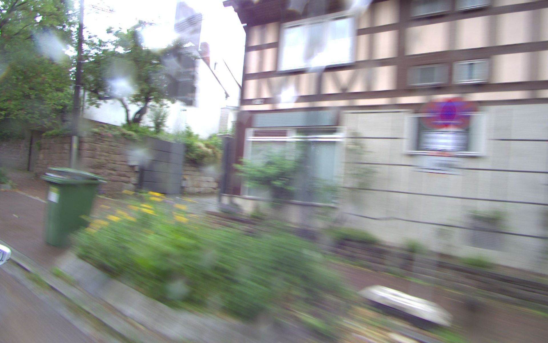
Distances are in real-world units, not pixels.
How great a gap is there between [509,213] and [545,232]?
562 millimetres

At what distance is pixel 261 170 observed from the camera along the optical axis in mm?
6621

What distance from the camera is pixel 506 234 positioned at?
193 inches

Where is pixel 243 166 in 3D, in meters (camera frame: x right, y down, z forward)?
(-0.84, -0.31, 7.33)

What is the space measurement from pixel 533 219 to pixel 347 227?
323cm

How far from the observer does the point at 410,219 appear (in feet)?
19.0

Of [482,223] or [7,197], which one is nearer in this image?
[482,223]

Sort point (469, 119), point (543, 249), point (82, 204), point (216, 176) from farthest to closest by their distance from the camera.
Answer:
point (216, 176), point (543, 249), point (82, 204), point (469, 119)

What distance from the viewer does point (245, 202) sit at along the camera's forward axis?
744 cm

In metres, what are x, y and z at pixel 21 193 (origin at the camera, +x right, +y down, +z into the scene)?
(-7.56, 0.42, 8.40)

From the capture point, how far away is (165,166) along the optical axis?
40.6ft

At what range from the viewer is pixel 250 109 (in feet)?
24.9

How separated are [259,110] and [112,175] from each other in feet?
22.4

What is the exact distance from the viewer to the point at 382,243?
18.9ft

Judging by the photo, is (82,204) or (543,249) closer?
(82,204)

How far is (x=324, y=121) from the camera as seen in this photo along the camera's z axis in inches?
260

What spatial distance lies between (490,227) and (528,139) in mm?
1646

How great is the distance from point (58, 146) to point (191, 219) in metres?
7.69

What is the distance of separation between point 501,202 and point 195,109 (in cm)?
535

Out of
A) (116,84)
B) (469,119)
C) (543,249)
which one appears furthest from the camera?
(116,84)

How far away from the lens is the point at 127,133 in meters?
11.2

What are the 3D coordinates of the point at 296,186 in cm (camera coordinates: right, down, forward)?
(54, 18, 707)

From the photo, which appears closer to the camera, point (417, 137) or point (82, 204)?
point (82, 204)
